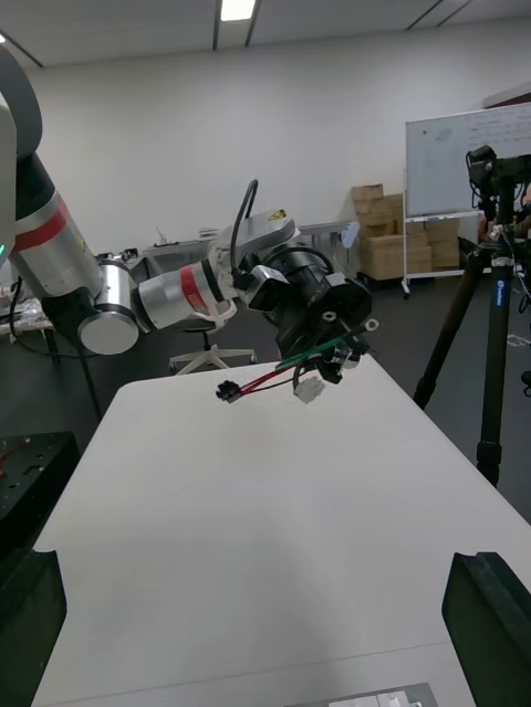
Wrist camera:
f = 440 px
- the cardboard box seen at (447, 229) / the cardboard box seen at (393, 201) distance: 0.646 m.
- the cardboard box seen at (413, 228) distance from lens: 4.537 m.
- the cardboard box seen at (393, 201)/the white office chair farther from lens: The cardboard box.
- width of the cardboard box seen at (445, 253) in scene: 0.279 m.
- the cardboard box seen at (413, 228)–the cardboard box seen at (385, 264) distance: 0.462 m.
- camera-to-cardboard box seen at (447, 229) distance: 4.594 m.
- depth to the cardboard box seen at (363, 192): 4.597 m.
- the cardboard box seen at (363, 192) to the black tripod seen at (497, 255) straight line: 3.930 m.
